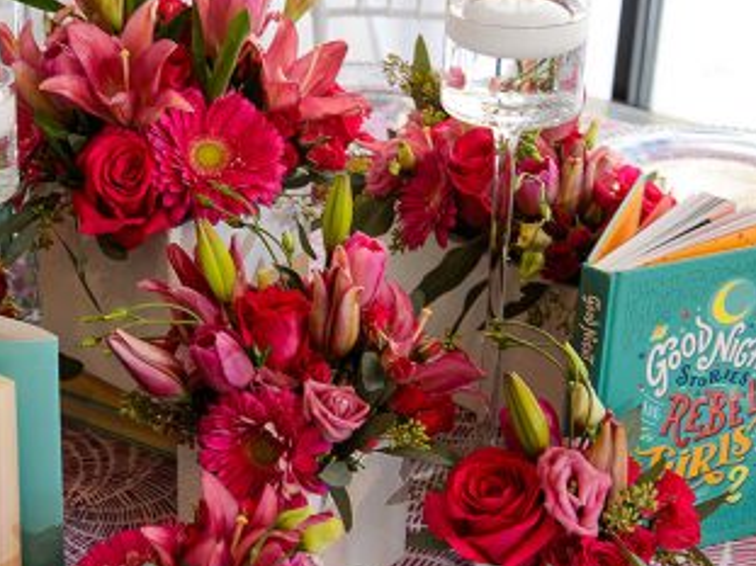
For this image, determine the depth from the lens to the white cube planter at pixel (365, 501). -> ~183.6 centimeters.
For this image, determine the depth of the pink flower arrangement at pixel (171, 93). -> ~183.3 centimeters.
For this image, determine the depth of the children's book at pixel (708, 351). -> ~182.9 centimeters.
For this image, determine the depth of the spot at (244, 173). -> ~185.7 centimeters.
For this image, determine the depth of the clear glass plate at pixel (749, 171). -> ~247.0 centimeters.
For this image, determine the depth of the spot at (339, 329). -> ~174.1 centimeters.
